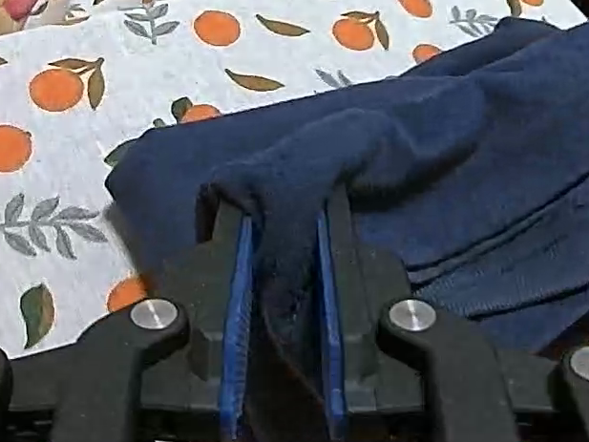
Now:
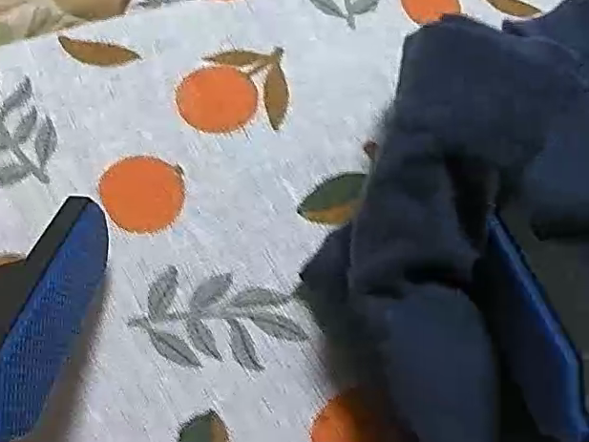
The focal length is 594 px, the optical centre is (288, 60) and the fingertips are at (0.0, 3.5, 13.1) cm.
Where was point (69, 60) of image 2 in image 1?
out of view
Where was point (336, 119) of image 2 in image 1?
[135, 103]
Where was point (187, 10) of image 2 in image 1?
[40, 31]
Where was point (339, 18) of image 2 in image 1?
[145, 38]
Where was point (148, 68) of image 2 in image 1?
[12, 69]
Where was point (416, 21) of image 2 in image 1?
[203, 39]
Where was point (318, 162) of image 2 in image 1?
[120, 130]
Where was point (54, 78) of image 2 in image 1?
out of view
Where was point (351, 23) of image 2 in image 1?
[154, 41]
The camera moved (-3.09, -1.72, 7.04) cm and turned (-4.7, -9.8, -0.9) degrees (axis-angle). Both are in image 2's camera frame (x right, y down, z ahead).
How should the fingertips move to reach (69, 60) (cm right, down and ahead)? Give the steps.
Match in image 1: out of view, so can't triangulate
Depth by eye ≈ 14.5 cm
Right of the camera ≈ -5.6 cm
Down from the camera ≈ 0.0 cm
From the fingertips = (right, down, depth) − fingertips = (-5.6, 0.0, 14.5) − (0.0, 3.5, 13.1) = (-5.6, -3.5, 1.4) cm
Between the fingers? no
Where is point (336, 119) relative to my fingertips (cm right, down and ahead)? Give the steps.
Match in image 1: (135, 103)
Lens distortion: small
Without the rotation = (135, 103) rotated by (4.7, 9.8, 0.9) degrees = (240, 52)
Parallax in x = 240 − 336 = -96 px
Pixels from centre = 240 − 288 = -48 px
Depth = (focal length × move right − pixels from centre × move ahead) ÷ parallax = (594 × (-3.09) − (-48) × 7.04) ÷ (-96) = (-1835.46 − (-337.92)) ÷ (-96) = -1497.54 ÷ (-96) = 15.6 cm
Right of the camera = (x − centre x) × depth ÷ focal length = (336 − 288) × 15.6 ÷ 594 = 1.3 cm
Down from the camera = (y − centre y) × depth ÷ focal length = (119 − 60) × 15.6 ÷ 594 = 1.5 cm
From the fingertips = (right, down, depth) − fingertips = (1.3, 1.5, 15.6) − (0.0, 3.5, 13.1) = (1.3, -2.0, 2.5) cm
Between the fingers? no
